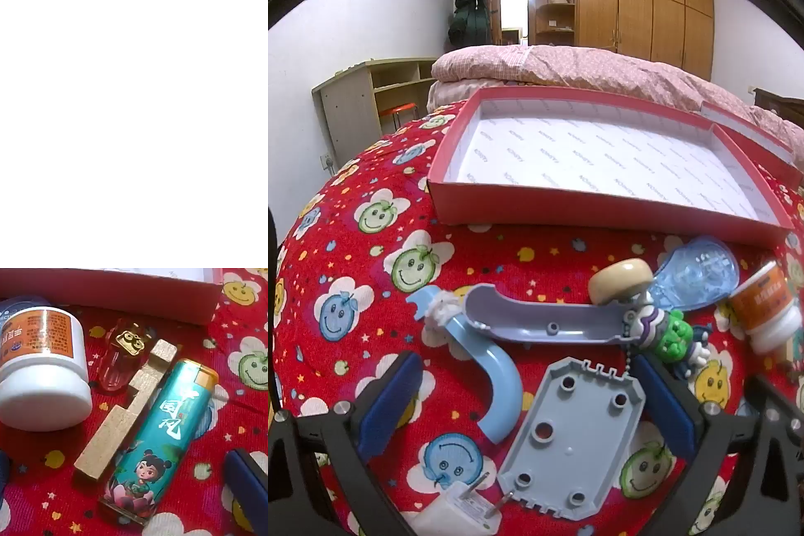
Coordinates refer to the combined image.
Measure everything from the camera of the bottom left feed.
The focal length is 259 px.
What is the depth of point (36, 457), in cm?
10.8
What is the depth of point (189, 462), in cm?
10.8
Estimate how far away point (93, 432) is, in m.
0.115
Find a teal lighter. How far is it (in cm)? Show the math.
Pixel: (161, 430)
Edges: (140, 426), (185, 452)
Apparent size = sqrt((185 - 140)^2 + (452 - 426)^2) = 52 px
Physical size ≈ 2.2 cm
Distance from the camera = focal length * physical size / apparent size = 259 * 2.2 / 52 = 11.0 cm
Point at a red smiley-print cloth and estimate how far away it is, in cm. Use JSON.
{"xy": [264, 329], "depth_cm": 15.4}
